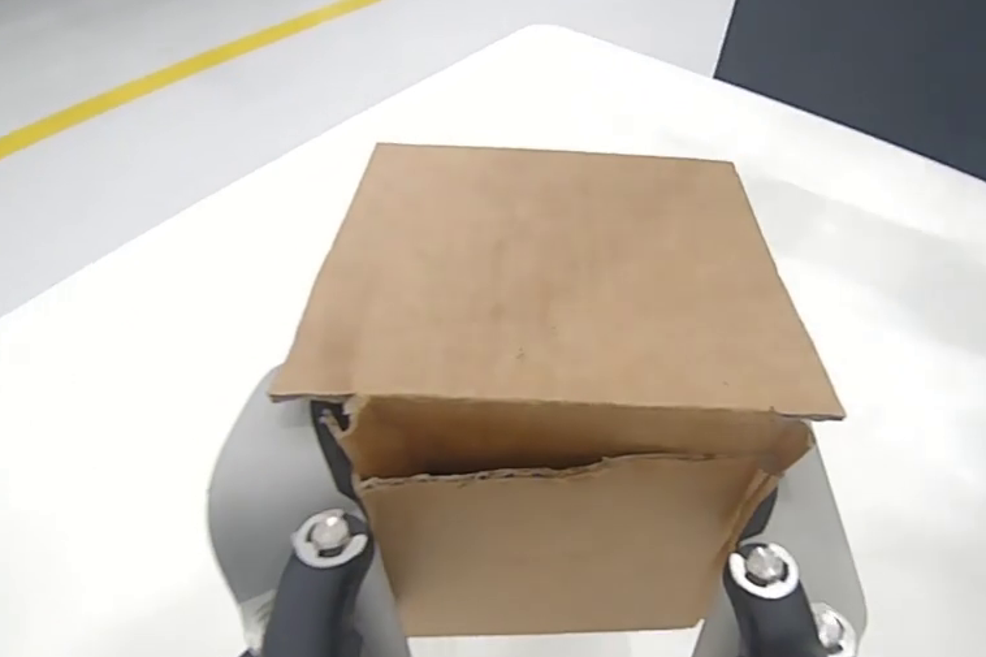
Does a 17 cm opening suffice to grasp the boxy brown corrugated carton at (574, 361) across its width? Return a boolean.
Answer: true
